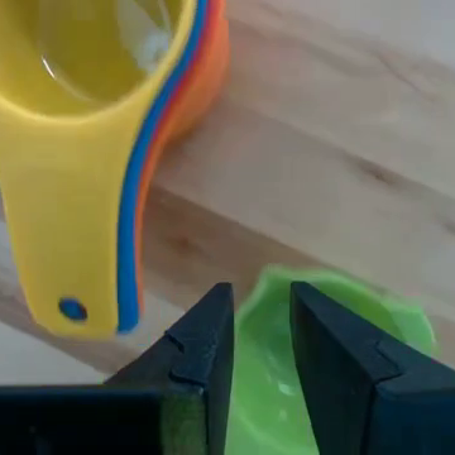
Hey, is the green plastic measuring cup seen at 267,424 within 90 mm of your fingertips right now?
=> Yes
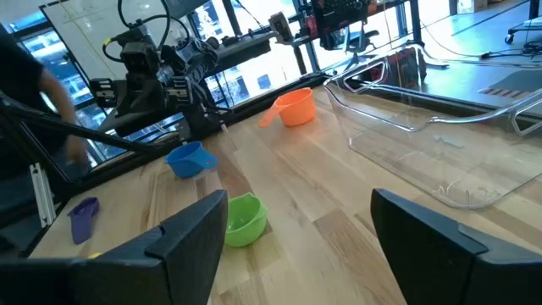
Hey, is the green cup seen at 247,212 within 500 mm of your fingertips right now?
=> Yes
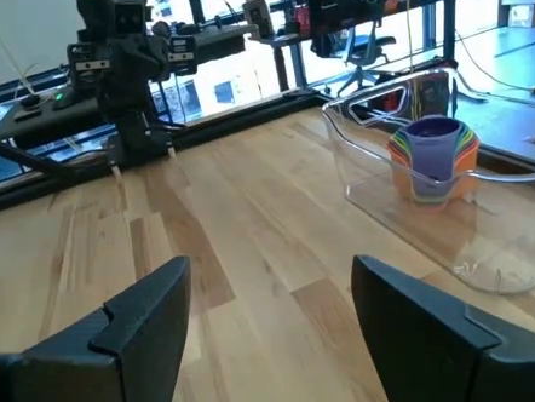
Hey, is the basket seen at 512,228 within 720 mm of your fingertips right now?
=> Yes
